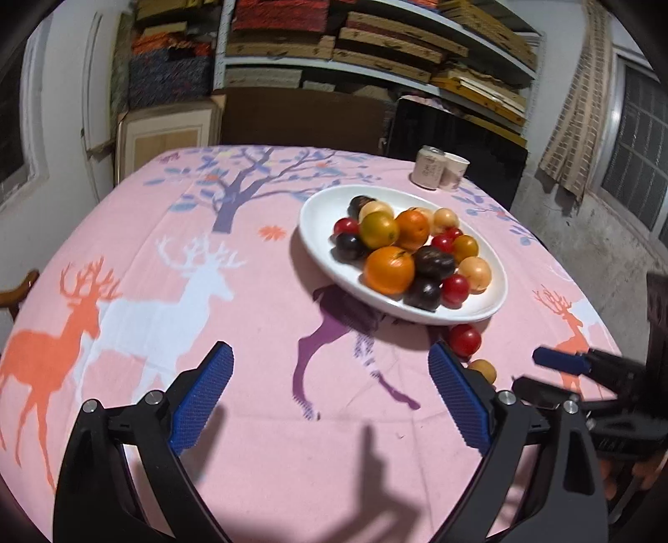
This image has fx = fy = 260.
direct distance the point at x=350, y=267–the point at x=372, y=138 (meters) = 1.21
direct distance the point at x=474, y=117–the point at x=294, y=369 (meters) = 1.65
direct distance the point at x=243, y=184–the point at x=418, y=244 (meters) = 0.28
